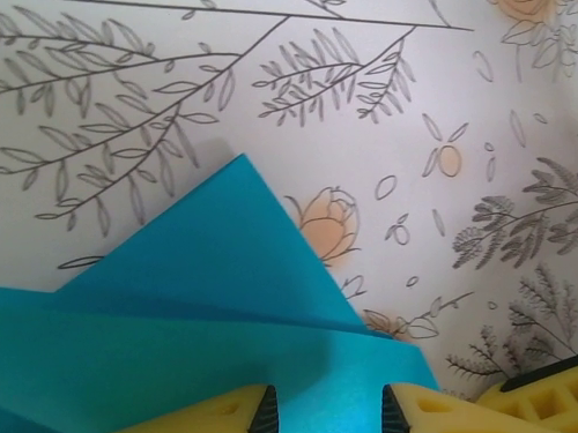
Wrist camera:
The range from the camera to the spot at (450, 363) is 12.9 centimeters.
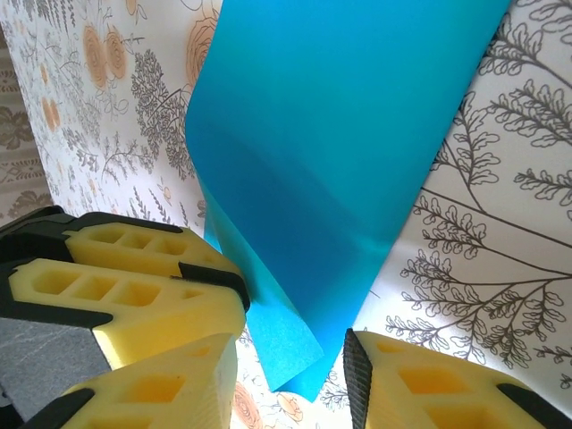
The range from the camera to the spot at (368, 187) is 10.2 centimeters.
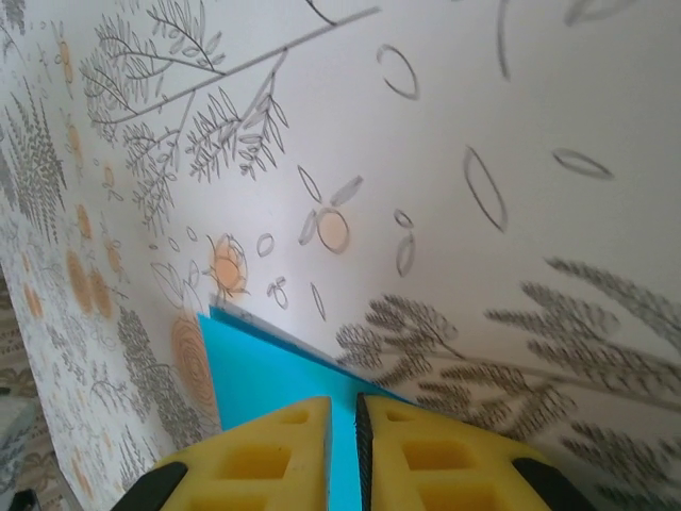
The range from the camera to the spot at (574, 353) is 6.0 centimeters.
